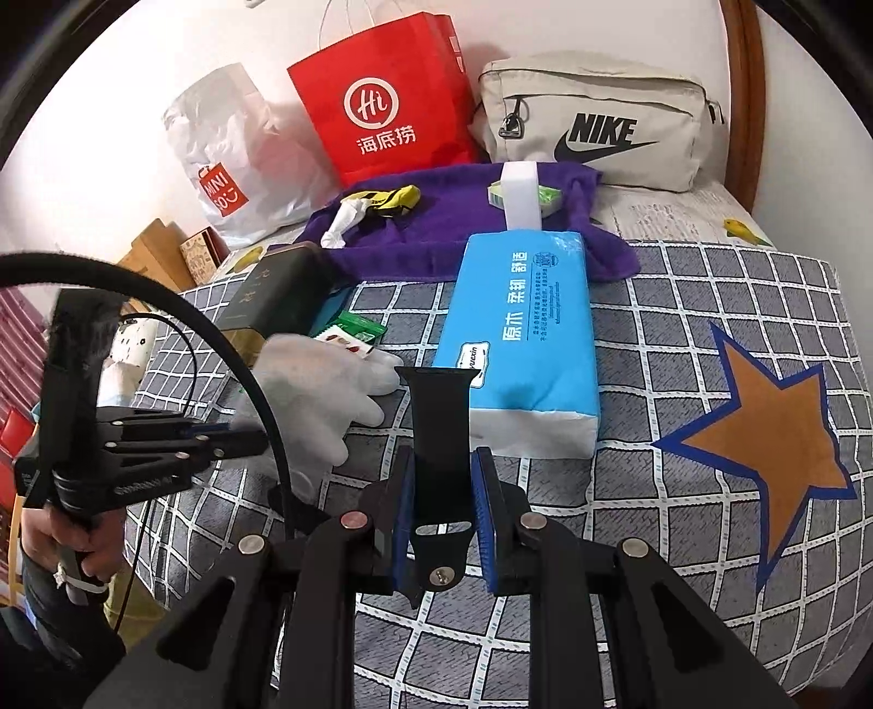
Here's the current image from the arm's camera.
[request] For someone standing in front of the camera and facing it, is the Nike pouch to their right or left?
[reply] left
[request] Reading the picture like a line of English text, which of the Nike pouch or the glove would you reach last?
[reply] the Nike pouch
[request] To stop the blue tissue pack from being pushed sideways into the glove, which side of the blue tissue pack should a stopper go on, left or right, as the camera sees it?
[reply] left
